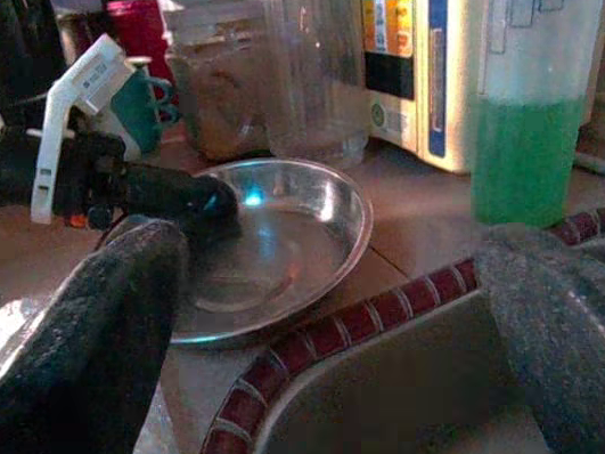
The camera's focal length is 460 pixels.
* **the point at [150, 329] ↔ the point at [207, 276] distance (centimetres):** 21.5
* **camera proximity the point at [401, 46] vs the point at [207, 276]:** point at [207, 276]
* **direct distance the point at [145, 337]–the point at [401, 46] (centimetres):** 32.6
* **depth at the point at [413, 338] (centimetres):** 25.7
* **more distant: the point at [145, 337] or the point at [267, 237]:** point at [267, 237]
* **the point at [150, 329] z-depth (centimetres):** 7.8
